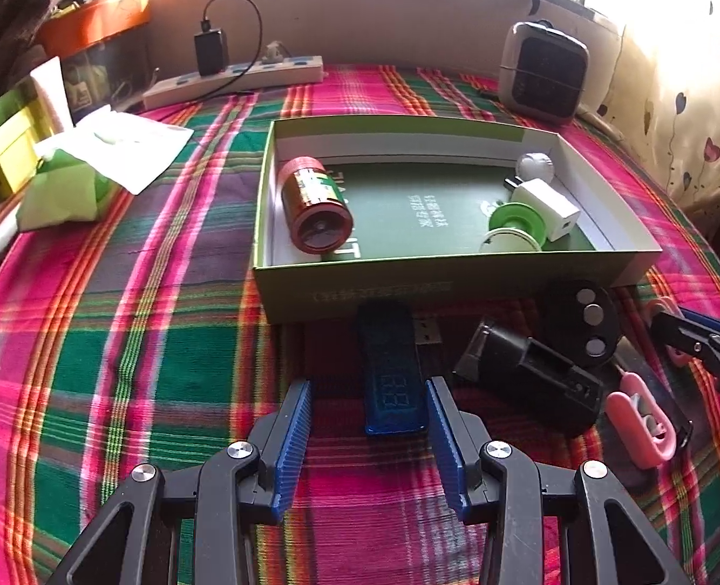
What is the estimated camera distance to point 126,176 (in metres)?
0.185

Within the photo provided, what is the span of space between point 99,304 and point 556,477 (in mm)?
220

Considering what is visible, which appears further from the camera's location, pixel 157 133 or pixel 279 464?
pixel 157 133

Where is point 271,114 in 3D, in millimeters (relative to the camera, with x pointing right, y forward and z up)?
(-87, 285, 174)

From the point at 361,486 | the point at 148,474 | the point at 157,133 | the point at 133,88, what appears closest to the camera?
the point at 148,474

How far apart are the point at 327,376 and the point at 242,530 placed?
8.2cm

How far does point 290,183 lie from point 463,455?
0.146 m

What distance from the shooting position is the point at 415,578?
8.3 centimetres

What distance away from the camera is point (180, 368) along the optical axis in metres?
0.129

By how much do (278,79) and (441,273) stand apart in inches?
15.02

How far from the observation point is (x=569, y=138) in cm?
33.4

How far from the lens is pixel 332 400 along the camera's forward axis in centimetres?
12.6

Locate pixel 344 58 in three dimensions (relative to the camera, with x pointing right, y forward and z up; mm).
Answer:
(-29, 479, 412)

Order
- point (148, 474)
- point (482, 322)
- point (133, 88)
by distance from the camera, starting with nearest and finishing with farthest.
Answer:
1. point (148, 474)
2. point (482, 322)
3. point (133, 88)

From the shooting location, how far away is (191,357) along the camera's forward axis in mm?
133

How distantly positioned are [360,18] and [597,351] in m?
0.587

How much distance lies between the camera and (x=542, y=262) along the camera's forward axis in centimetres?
13.6

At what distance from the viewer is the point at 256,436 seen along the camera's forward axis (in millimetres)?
84

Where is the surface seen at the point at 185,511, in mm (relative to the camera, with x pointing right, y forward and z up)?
(-43, 61, -53)

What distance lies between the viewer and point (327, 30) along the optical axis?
44.0 centimetres

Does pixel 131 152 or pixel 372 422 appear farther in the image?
pixel 131 152

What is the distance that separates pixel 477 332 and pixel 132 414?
0.496 ft

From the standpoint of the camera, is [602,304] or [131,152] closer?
[602,304]
